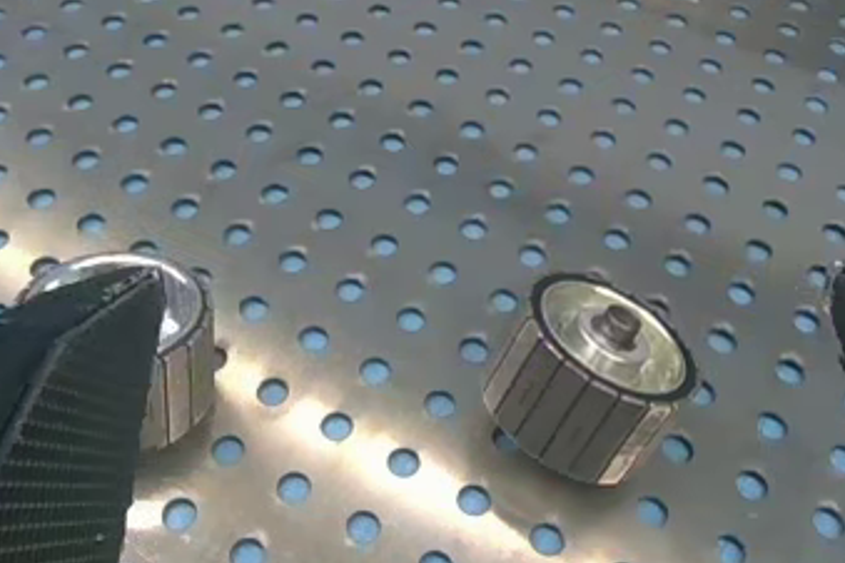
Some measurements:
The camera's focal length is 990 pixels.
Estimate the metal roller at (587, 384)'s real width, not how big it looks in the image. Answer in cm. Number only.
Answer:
3.3
